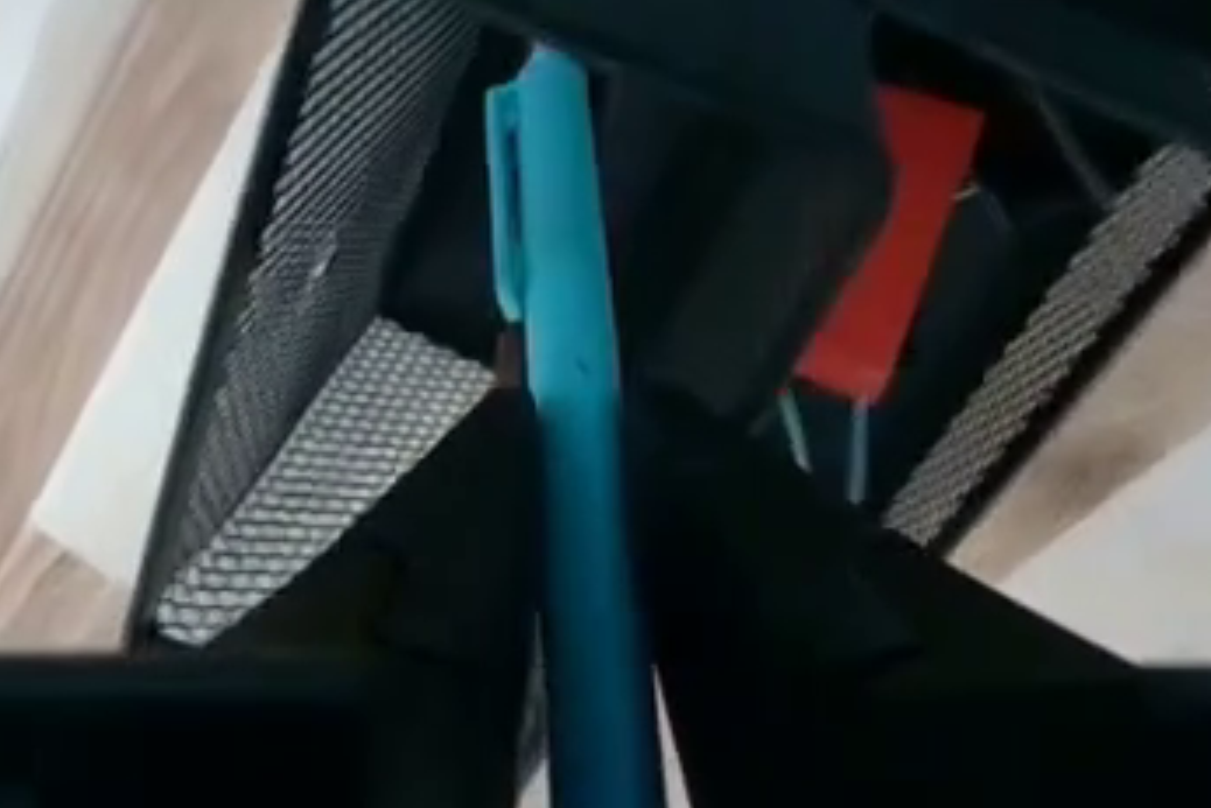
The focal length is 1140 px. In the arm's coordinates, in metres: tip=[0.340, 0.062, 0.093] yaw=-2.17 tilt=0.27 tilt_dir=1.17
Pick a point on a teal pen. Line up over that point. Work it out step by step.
Teal pen: pixel (551, 271)
Going straight down, the gripper lands at: (591, 443)
Error right in the picture ≈ -0.004 m
Error up in the picture ≈ 0.020 m
Picture right, in the arm's axes = (cos(yaw), sin(yaw)) = (cos(-2.17), sin(-2.17)) = (-0.564, -0.826)
Picture up, in the arm's axes = (-sin(yaw), cos(yaw)) = (0.826, -0.564)
Move = error right × picture right + error up × picture up = -0.004 × (-0.564, -0.826) + 0.020 × (0.826, -0.564) = (0.019, -0.008) m
New position = tip + move = (0.340, 0.062) + (0.019, -0.008) = (0.359, 0.054) m
Length of the move = √(0.019² + (-0.008)²) = 0.021 m
Already lined up (within 0.02 m)? 0.021 ≥ 0.02, so no
